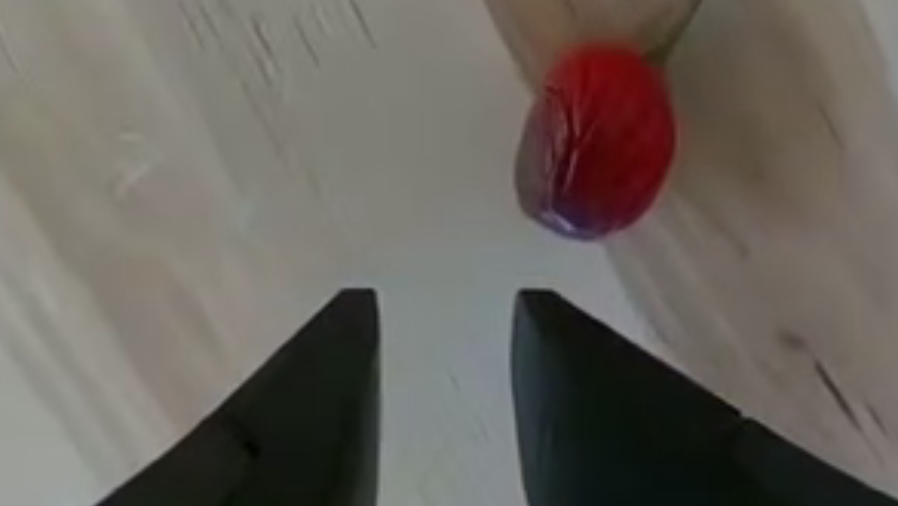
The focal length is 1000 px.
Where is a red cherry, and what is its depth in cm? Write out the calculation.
Position in the image: (599, 139)
Opposite edges: (568, 237), (630, 51)
Size in pixels = √((630 − 568)² + (237 − 51)²) = 196 px
Real size ≈ 2.6 cm
Distance from the camera = focal length × real size ÷ size in pixels = 1000 × 2.6 ÷ 196 = 13.3 cm
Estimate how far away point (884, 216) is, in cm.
14.0
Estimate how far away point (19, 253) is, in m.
0.148
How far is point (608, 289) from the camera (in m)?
0.145
